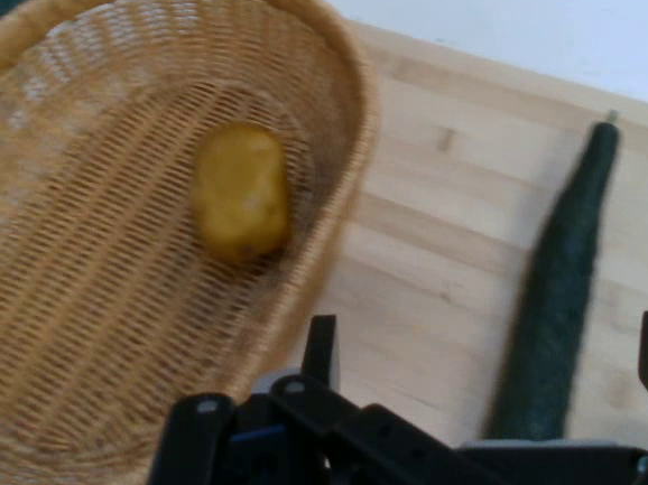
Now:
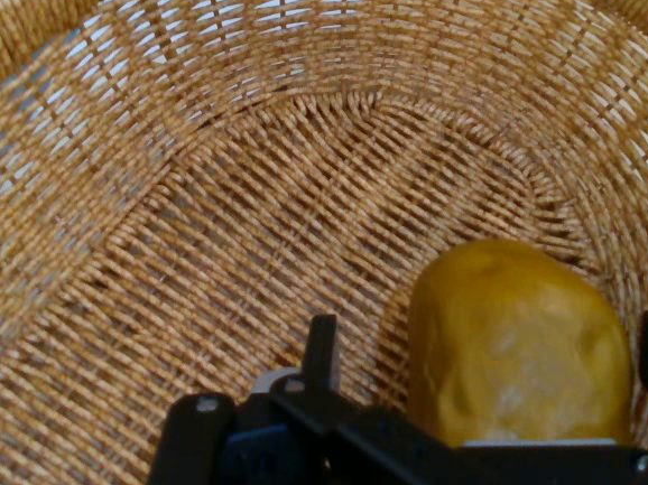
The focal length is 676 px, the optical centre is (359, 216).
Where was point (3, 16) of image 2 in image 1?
out of view
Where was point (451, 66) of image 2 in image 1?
[225, 56]
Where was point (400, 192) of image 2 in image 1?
[202, 123]
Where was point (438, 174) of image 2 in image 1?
[223, 111]
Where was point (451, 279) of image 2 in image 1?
[201, 140]
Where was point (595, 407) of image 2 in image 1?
[256, 171]
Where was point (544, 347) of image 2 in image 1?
[233, 152]
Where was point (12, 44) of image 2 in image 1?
out of view
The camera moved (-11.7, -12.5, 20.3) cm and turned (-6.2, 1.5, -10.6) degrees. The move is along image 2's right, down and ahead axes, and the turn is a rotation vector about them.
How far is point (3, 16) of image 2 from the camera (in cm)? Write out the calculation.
In image 1: out of view, so can't triangulate
Estimated depth ≈ 19.8 cm
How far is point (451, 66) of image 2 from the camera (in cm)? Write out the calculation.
In image 1: (225, 56)
Lens distortion: small
With the camera's turn undone = (225, 56) rotated by (6.2, -1.5, 10.6) degrees = (242, -49)
Shift in x = 242 − 451 = -209 px
Pixels from centre = 242 − 359 = -117 px
Depth = (focal length × move right − pixels from centre × move ahead) / shift = (676 × (-11.7) − (-117) × 20.3) / (-209) = (-7909.2 − (-2375.1)) / (-209) = -5534.1 / (-209) = 26.5 cm
